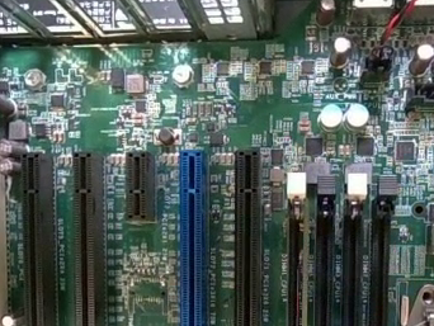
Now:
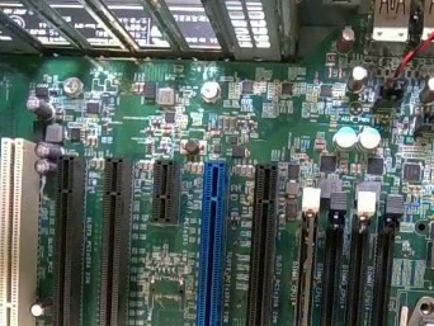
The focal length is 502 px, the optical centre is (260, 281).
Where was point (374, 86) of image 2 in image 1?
[360, 59]
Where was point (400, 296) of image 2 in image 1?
[400, 285]
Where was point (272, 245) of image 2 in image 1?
[257, 238]
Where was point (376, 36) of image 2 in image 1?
[358, 2]
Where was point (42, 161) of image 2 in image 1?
[5, 160]
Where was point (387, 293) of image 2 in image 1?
[386, 283]
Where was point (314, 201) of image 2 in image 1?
[300, 186]
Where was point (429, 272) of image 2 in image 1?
[430, 257]
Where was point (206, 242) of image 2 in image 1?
[186, 239]
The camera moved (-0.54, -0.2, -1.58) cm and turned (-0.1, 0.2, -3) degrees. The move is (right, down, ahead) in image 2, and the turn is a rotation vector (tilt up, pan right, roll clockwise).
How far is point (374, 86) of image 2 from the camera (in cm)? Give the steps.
Same point in image 1: (360, 59)
Lens distortion: small
Without the rotation = (360, 59) rotated by (0.1, -0.2, 3) degrees = (370, 64)
Disparity in y = 64 - 86 = -22 px
Pixels from centre = 64 - 281 = -217 px
Depth = (focal length · move down - pixels from centre · move ahead) / disparity = (502 · (-0.2) - (-217) · (-1.58)) / (-22) = (-100.4 - 342.86) / (-22) = -443.26 / (-22) = 20.1 cm
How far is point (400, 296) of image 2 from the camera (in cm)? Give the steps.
Same point in image 1: (400, 285)
Lens distortion: small
Without the rotation = (400, 285) rotated by (0.1, -0.2, 3) degrees = (398, 291)
Disparity in y = 291 - 296 = -5 px, too small to triangulate
Depth ≈ 20.2 cm
